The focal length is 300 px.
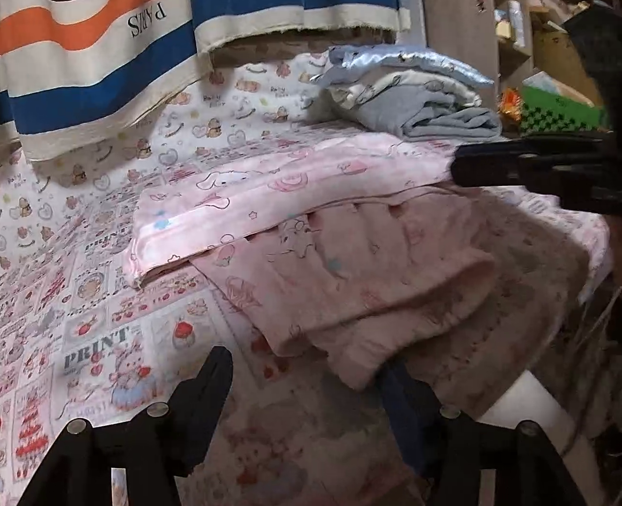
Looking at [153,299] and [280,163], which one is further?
[280,163]

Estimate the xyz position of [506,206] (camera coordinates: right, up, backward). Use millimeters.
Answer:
(193, 50, -243)

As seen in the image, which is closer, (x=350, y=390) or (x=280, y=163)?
(x=350, y=390)

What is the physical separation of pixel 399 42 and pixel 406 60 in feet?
1.03

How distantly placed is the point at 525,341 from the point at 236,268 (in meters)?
0.17

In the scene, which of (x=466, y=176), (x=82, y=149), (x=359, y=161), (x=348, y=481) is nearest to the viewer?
(x=348, y=481)

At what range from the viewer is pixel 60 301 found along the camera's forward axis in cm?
18.0

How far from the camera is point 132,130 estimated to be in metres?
0.40

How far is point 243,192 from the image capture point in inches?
8.27

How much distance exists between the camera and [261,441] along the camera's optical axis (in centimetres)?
10.3

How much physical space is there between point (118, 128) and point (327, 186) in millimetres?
354

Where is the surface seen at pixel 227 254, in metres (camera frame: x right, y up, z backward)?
(-0.053, 0.000, -0.182)

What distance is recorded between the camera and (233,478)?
0.09 metres

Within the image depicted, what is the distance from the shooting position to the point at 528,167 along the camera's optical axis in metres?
0.12

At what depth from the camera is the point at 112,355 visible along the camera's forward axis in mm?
133

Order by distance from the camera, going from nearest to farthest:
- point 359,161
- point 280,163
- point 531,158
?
point 531,158 → point 359,161 → point 280,163

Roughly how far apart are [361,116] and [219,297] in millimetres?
426

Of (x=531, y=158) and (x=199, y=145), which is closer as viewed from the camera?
(x=531, y=158)

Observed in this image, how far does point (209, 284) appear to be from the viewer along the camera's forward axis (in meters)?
0.18

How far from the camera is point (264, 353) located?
0.14 metres

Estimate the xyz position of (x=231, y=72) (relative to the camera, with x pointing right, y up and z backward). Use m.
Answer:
(-0.138, 0.327, -0.444)

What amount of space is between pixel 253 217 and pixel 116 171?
15.28 inches

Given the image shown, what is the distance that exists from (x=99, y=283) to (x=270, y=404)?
0.17 m
